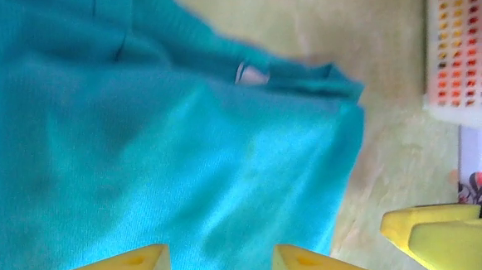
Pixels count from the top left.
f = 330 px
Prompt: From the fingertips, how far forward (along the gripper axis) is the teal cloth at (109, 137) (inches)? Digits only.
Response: 0.9

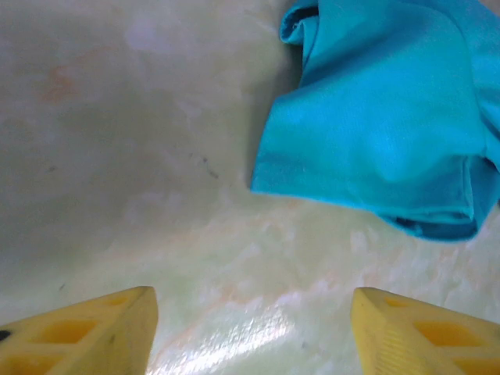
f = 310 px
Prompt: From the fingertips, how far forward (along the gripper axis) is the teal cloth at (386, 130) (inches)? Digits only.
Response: 3.9

